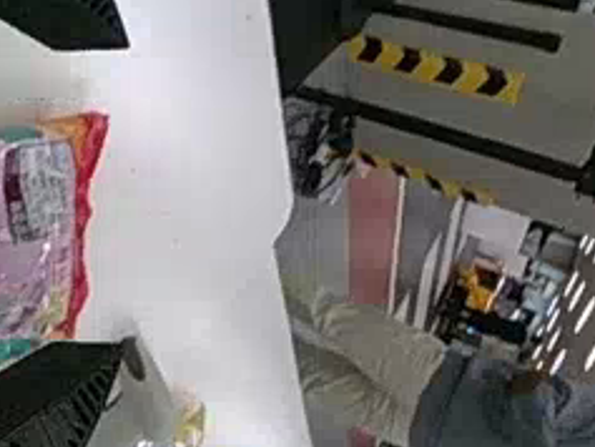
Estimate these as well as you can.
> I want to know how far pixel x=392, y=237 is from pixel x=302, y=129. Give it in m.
2.32
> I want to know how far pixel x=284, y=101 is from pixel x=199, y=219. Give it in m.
1.67
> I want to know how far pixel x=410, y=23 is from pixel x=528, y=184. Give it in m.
0.93
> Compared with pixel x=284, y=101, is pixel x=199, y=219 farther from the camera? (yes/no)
No.
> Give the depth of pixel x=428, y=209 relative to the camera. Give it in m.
5.51
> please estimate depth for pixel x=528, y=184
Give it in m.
2.46
